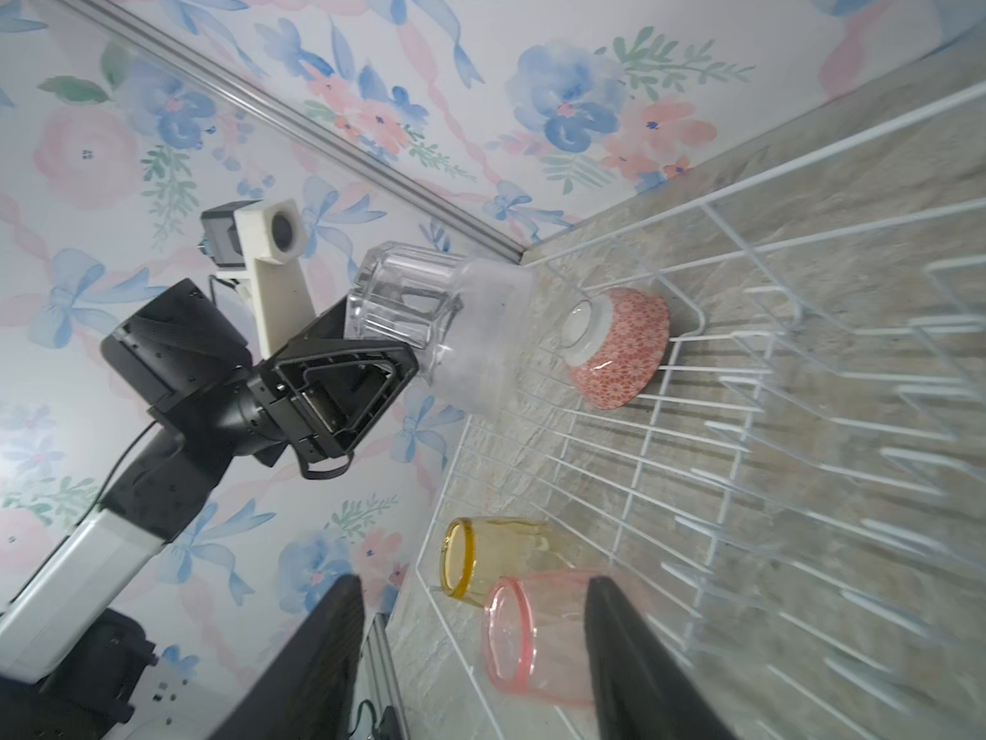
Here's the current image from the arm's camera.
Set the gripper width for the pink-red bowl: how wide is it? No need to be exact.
Approximately 10 cm.
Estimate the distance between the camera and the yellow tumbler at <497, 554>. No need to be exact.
Approximately 38 cm.
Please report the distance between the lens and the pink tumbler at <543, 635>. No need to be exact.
Approximately 27 cm.
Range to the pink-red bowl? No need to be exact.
Approximately 38 cm.
